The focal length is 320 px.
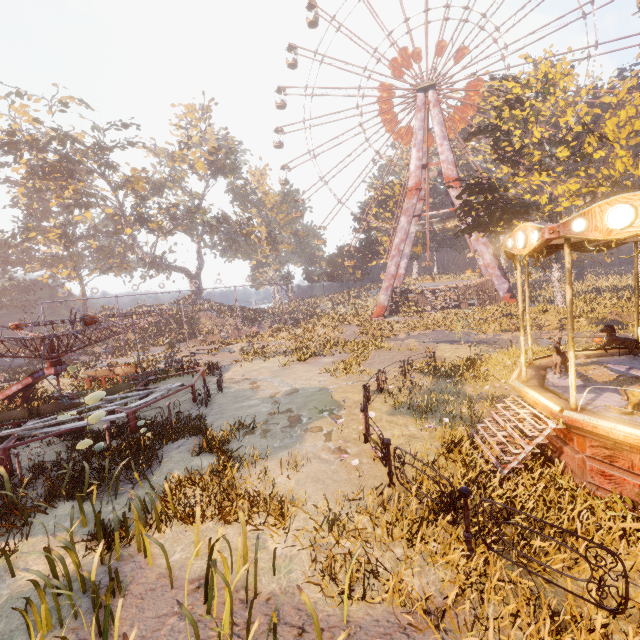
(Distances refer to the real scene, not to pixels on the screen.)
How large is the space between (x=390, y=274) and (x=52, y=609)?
38.9 metres

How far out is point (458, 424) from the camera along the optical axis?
9516 millimetres

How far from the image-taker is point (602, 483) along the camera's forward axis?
6062mm

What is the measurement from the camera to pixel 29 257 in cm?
5191

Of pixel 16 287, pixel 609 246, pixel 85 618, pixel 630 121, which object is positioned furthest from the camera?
pixel 16 287

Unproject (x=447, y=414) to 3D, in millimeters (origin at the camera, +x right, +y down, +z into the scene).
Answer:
(4171, 3092, 10469)

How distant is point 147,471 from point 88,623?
15.2ft

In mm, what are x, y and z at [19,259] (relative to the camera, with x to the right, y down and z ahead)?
(-49330, -9932, 52531)

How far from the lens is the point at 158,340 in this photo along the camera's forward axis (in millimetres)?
37719

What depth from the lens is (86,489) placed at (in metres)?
7.71

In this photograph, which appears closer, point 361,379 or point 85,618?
point 85,618

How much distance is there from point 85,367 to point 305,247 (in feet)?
186

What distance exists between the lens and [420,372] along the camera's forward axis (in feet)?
48.2

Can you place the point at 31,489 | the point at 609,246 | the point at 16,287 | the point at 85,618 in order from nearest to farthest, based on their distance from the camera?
the point at 85,618 < the point at 31,489 < the point at 609,246 < the point at 16,287

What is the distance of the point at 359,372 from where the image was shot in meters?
16.0

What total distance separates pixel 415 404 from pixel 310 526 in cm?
636

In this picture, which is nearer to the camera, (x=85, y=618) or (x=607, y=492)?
(x=85, y=618)

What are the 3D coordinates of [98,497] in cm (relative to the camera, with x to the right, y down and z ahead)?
(-566, 454, 818)

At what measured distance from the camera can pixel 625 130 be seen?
2059cm

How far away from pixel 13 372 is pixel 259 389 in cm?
2609

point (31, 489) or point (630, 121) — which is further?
point (630, 121)

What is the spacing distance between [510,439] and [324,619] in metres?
5.48

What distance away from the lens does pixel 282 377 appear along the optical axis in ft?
54.8
